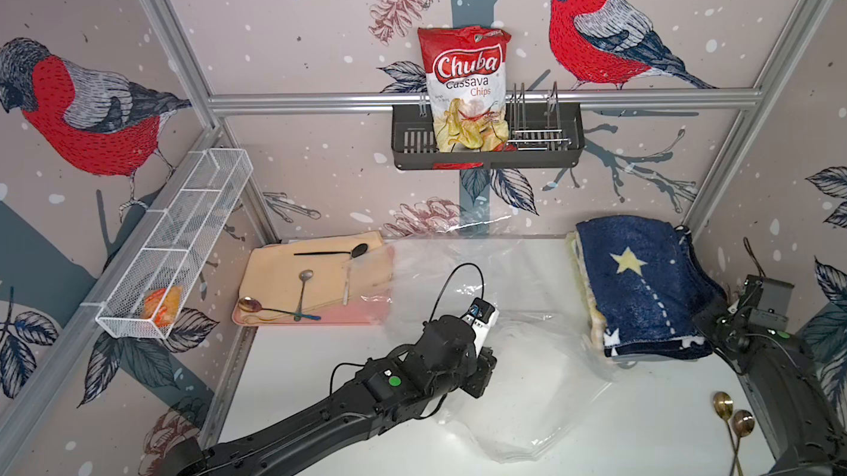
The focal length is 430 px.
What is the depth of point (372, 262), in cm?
118.3
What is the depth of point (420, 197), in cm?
118.8
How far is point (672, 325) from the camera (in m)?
0.851
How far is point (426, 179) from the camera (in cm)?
116.1
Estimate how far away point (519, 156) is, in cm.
93.1
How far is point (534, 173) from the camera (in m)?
1.149
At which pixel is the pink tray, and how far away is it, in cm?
(342, 278), 114.6 cm
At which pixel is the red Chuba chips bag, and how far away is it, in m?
(466, 79), 0.832 m
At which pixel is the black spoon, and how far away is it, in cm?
(358, 250), 120.6 cm
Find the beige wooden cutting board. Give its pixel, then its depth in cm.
(344, 267), 116.7 cm
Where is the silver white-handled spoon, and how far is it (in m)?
(350, 260), 1.170 m
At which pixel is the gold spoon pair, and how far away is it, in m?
(722, 403), 0.899 m
